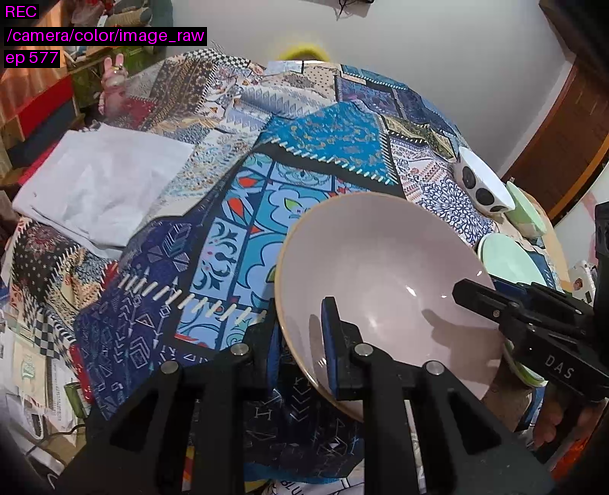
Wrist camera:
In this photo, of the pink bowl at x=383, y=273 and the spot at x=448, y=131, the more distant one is the spot at x=448, y=131.
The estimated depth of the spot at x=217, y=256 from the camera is 15.9 centimeters.
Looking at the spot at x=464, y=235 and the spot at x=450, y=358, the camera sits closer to the spot at x=450, y=358.
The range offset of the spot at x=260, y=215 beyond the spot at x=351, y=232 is 3.7 centimeters.
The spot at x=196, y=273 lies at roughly 14.8 centimeters from the camera.
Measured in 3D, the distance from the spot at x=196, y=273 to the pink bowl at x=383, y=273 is 13.4 centimeters.
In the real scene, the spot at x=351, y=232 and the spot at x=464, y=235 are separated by 17.4 centimeters, point to point.
